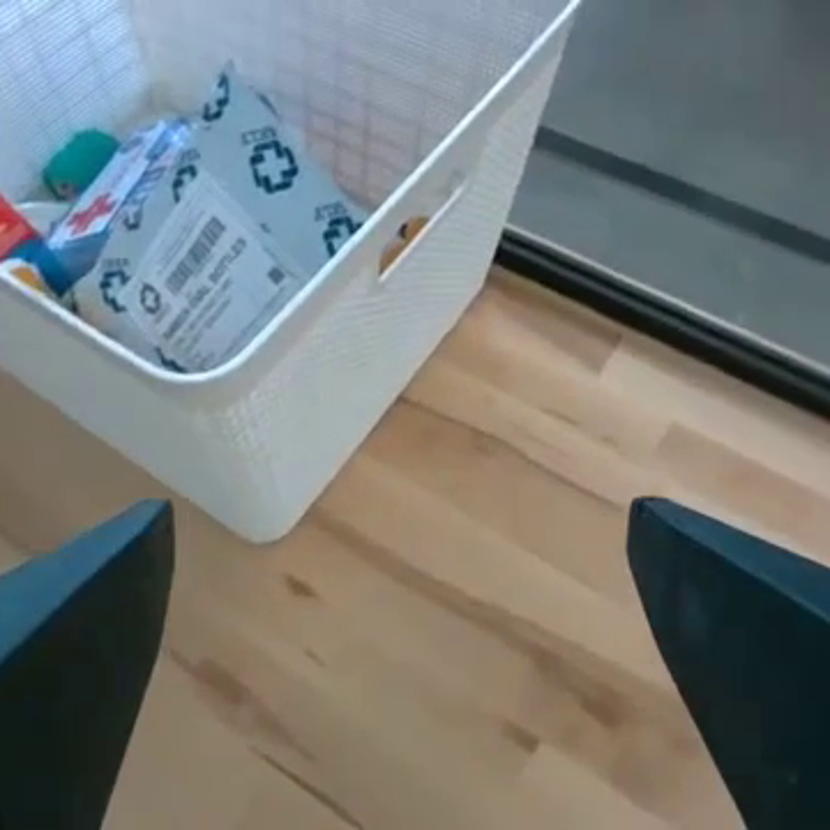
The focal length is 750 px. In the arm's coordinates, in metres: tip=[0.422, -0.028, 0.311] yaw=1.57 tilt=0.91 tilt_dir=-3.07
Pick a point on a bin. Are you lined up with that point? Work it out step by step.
Bin: at (404, 81)
Going straight down, the gripper lands at: (427, 773)
Gap right in the picture ≈ 0.007 m, ignoring height (the point only appears left of the landing spot because of the viewpoint)
Gap up in the picture ≈ 0.386 m
Picture right, in the arm's axes = (cos(yaw), sin(yaw)) = (cos(1.57), sin(1.57)) = (0.001, 1.000)
Picture up, in the arm's axes = (-sin(yaw), cos(yaw)) = (-1.000, 0.001)
Move = gap right × picture right + gap up × picture up = 0.007 × (0.001, 1.000) + 0.386 × (-1.000, 0.001) = (-0.386, 0.007) m
New position = tip + move = (0.422, -0.028) + (-0.386, 0.007) = (0.036, -0.021) m
Length of the move = √((-0.386)² + 0.007²) = 0.386 m
Lined up (within 0.02 m)? 0.386 ≥ 0.02, so no
